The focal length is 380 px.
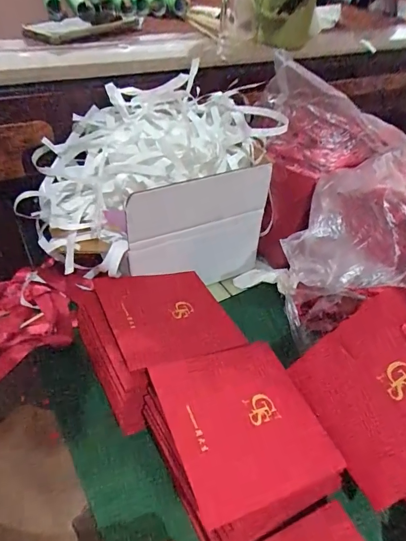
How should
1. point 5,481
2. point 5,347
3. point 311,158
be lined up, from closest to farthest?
point 5,481 → point 5,347 → point 311,158

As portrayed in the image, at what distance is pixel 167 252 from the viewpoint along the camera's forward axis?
473mm

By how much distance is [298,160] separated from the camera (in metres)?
0.496

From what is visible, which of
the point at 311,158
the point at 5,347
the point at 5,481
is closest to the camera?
the point at 5,481

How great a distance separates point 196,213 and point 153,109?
13.5 cm

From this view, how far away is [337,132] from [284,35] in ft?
0.609

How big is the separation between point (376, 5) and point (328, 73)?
453mm

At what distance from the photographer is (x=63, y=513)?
332 mm

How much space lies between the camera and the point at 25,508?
334mm

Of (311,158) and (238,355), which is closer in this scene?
(238,355)

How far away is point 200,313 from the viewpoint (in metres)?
0.441

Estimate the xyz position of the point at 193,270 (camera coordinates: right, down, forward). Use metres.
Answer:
(-0.013, 0.000, 0.509)

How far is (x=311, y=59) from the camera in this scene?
0.570 meters

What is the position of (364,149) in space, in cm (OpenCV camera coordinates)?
(21.5, -16.0, 50.0)

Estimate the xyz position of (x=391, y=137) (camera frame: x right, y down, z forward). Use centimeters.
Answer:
(27.4, -19.3, 54.6)

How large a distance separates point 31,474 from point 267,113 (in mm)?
493

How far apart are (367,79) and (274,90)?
0.906ft

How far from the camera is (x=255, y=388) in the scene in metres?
0.366

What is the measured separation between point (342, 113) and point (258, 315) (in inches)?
11.30

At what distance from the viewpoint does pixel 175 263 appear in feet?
1.607

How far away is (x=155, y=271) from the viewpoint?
484 mm

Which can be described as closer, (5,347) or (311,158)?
(5,347)
